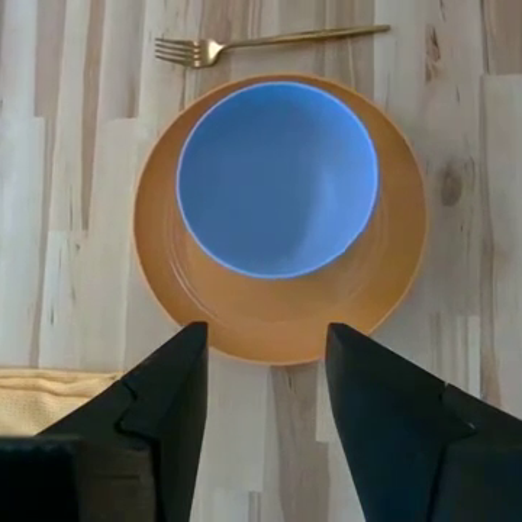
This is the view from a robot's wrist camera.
Operator: Along the gripper's axis, how far is the yellow cloth located at (26, 399) ahead of the jaws? Answer in cm. A rough figure will do.
Robot: 27 cm
Operator: hmm, the yellow cloth located at (26, 399)... left of my hand or right?
Robot: left
